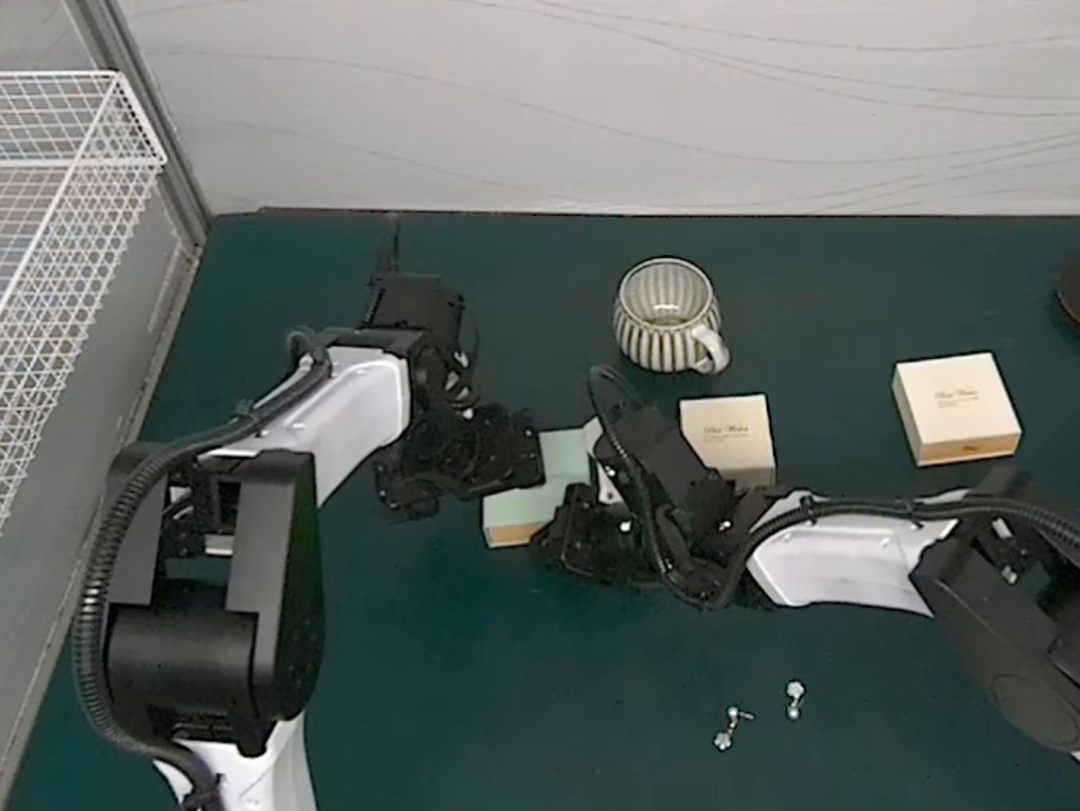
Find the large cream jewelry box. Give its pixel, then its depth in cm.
(954, 410), 104.8 cm
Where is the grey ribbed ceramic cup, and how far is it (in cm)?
(677, 326), 105.5 cm
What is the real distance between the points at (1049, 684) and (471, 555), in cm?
54.8
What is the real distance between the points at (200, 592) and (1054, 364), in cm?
86.0
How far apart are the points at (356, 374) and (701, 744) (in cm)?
40.4
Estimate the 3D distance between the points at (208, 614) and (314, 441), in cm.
10.4
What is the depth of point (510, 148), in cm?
123.7
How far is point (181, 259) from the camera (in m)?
1.241
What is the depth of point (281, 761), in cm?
57.2
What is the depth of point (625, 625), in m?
0.934
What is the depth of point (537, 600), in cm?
96.3
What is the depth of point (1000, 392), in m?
1.060
